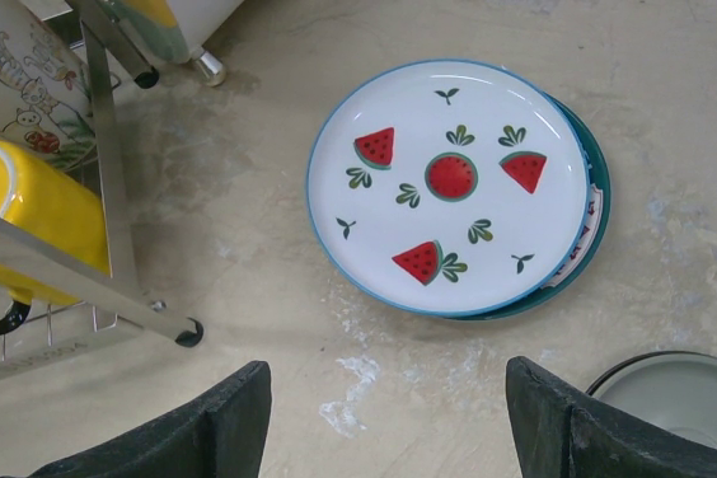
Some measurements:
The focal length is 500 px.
- lateral delta fingertips to the teal plate at pixel (599, 172)
- 155 mm right
- how far is the yellow cup away from the gripper tips
- 272 mm
- If the gripper were to line up with the grey plate at pixel (703, 399), would it shift left or right?
- right
- How far is the grey plate at pixel (703, 399) in front of your fingers, counting only the direction they point?
- 74 mm
